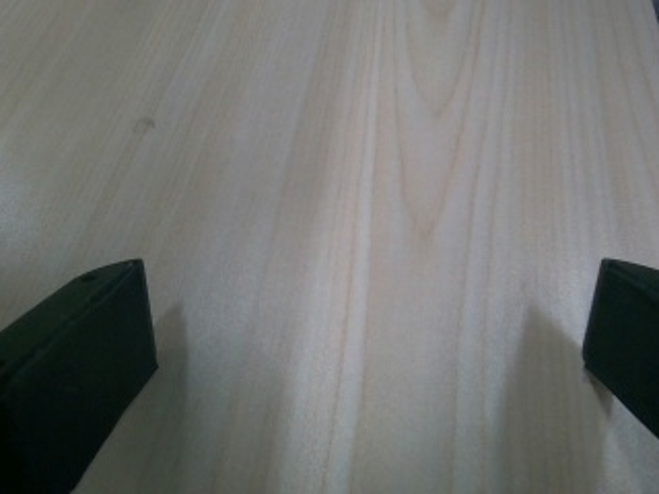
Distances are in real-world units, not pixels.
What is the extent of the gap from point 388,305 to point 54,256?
0.266 ft

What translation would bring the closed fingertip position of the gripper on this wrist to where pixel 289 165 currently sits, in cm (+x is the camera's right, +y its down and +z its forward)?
(-1.9, -2.9, 0.7)

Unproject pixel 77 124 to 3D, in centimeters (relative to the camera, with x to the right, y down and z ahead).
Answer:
(-7.2, -3.5, 12.5)

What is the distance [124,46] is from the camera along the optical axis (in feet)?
0.458

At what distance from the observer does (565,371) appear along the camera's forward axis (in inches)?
3.85

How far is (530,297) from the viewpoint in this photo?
0.345 feet

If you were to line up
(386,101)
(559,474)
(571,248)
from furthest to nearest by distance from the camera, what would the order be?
(386,101) → (571,248) → (559,474)

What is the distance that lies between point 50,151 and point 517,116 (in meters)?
0.132

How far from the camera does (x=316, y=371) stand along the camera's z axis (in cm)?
9.6

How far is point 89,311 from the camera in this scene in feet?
0.215

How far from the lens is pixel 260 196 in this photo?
0.116 meters

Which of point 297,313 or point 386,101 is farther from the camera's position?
point 386,101

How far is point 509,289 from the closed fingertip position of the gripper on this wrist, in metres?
0.035

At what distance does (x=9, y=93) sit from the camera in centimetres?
13.0

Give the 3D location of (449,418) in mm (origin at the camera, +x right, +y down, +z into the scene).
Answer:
(25, 36, 93)

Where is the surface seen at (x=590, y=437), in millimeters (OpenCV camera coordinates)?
(54, 39, 92)

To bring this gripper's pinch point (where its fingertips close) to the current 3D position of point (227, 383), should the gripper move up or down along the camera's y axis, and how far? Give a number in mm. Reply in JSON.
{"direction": "down", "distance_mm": 22}

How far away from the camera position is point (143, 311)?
0.079m

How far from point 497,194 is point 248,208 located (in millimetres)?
65

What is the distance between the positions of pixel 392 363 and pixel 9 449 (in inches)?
2.71

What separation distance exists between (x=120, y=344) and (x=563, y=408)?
0.088 meters

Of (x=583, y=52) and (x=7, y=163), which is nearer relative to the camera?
(x=7, y=163)

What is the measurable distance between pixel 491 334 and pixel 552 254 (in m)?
0.027

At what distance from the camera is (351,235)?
0.111 m

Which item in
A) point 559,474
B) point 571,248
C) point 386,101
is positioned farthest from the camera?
point 386,101

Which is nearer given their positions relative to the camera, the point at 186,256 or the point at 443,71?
the point at 186,256

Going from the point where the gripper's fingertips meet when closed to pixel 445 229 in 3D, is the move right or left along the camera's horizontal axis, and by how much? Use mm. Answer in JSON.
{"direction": "right", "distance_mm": 21}
